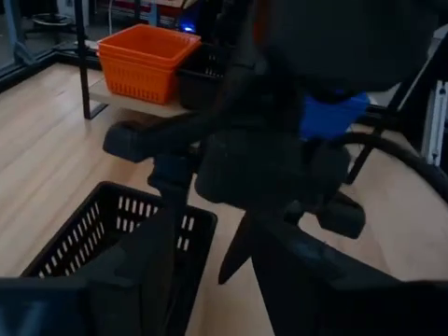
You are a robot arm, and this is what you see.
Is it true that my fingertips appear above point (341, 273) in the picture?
yes
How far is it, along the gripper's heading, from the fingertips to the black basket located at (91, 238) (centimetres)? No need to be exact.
approx. 14 cm
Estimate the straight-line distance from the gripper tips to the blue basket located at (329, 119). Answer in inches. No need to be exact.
approx. 13 in
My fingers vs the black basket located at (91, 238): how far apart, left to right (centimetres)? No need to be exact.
left: 10 cm
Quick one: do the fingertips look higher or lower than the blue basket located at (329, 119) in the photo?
lower
